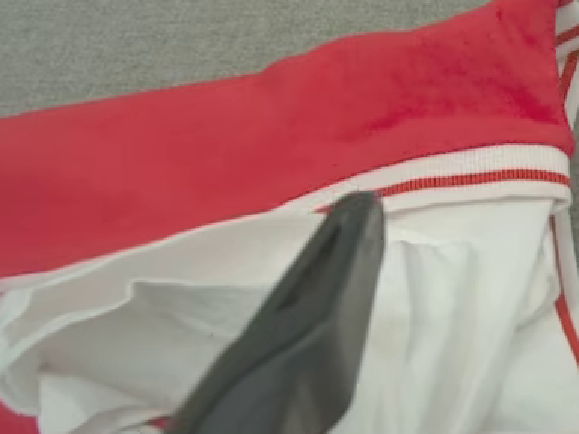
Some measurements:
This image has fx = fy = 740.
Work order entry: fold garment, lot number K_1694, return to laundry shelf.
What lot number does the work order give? K_1694
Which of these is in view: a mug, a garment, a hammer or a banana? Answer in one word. garment
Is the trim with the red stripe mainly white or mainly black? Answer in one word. white
Depth difference? pixel (558,351) vs. pixel (299,413). 7.9 cm
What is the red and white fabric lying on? a grey surface
